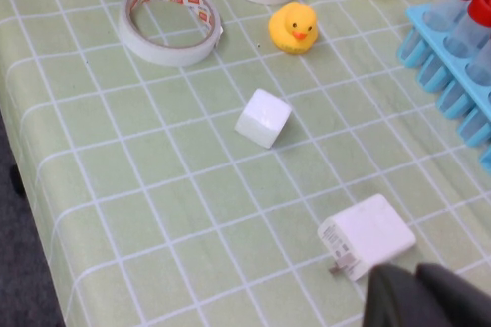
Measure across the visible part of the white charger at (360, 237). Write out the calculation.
Physical size ~ 6.1 cm
Edges: (332, 255), (398, 215)
Size in pixels = sqrt((398 - 332)**2 + (255 - 215)**2) = 77 px
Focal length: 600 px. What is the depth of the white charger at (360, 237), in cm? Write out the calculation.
Depth = focal length * physical size / size in pixels = 600 * 6.1 / 77 = 47.5 cm
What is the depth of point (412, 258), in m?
0.479
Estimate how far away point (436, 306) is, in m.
0.095
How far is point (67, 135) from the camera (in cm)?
48.3
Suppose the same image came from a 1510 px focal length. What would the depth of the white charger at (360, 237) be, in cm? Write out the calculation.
Depth = focal length * physical size / size in pixels = 1510 * 6.1 / 77 = 119.6 cm
